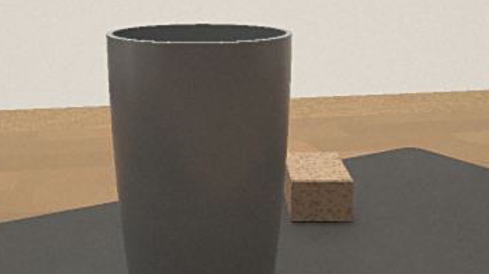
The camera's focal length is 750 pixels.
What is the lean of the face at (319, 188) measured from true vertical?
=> Roughly 1 deg.
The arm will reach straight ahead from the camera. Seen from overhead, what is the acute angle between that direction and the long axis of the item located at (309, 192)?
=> Roughly 2 deg.
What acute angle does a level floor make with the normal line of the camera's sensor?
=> Roughly 14 deg.
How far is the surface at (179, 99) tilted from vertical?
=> Roughly 1 deg.
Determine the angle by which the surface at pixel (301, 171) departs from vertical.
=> Roughly 90 deg.
